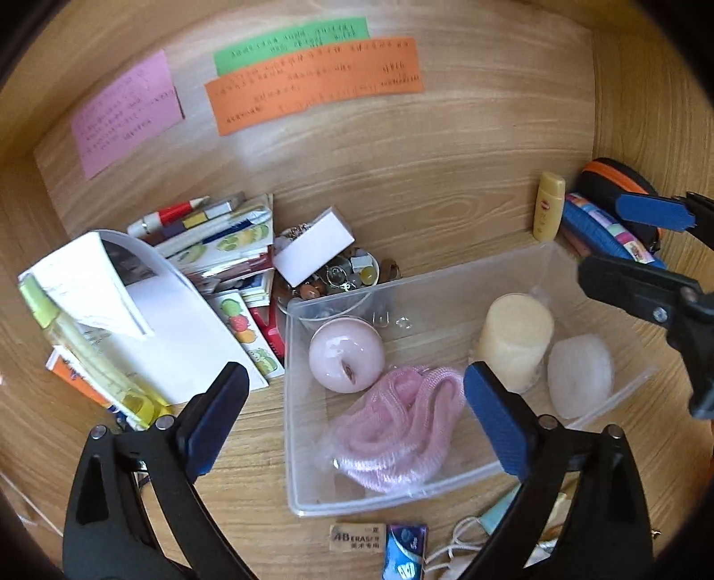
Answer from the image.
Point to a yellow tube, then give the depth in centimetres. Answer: (x=548, y=207), 29.7cm
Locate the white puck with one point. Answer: (x=579, y=375)
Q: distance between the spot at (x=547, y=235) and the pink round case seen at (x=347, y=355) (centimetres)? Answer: My estimate is 33.3cm.
